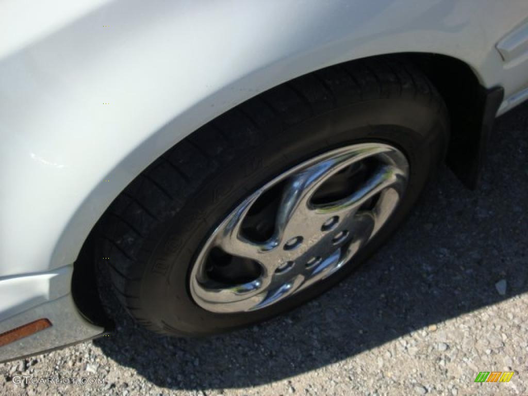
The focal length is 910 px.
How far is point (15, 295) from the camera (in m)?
1.326
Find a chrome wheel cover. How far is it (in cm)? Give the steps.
Pixel: (300, 229)
Edges: (196, 302), (403, 157)
Size in pixels = √((403 - 196)² + (302 - 157)²) = 253 px
Physical size ≈ 43.4 cm
Depth = focal length × physical size / size in pixels = 910 × 43.4 / 253 = 156.1 cm
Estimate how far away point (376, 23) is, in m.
1.277
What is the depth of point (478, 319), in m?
1.731
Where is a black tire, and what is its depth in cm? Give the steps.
Pixel: (249, 163)
Edges: (112, 277), (423, 76)
Size in pixels = √((423 - 112)² + (277 - 76)²) = 370 px
Physical size ≈ 56.0 cm
Depth = focal length × physical size / size in pixels = 910 × 56.0 / 370 = 137.7 cm
